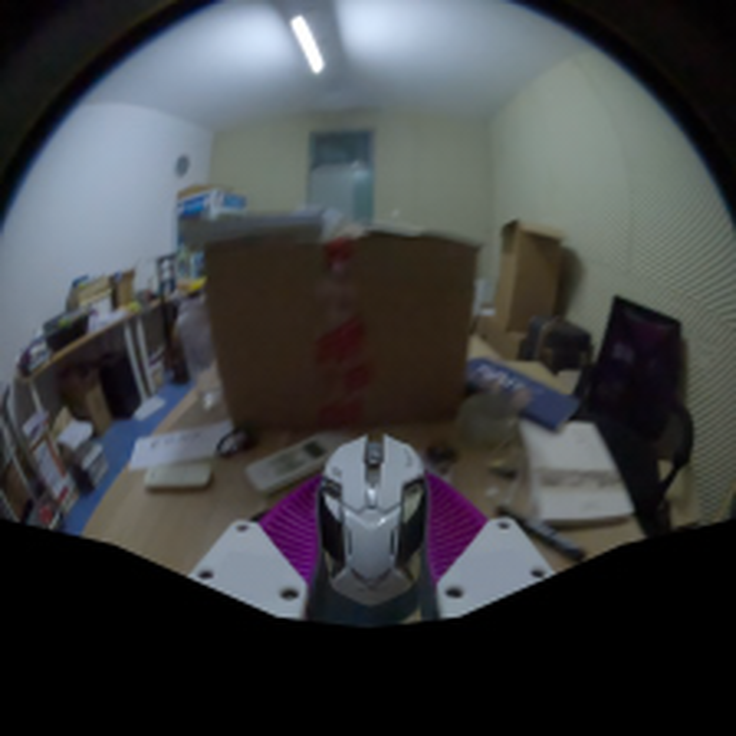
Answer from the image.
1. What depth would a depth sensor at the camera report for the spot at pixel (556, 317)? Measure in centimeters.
About 188 centimetres.
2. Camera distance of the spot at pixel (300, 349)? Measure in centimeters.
About 41 centimetres.
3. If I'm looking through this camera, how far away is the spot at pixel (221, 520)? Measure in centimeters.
About 29 centimetres.
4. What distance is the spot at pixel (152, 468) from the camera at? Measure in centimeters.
About 33 centimetres.
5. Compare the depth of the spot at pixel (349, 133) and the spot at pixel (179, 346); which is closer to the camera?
The spot at pixel (179, 346).
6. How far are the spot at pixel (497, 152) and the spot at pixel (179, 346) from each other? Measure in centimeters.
About 422 centimetres.
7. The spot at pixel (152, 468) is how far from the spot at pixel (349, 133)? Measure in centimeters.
About 411 centimetres.
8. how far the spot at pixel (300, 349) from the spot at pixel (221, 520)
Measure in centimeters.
About 26 centimetres.
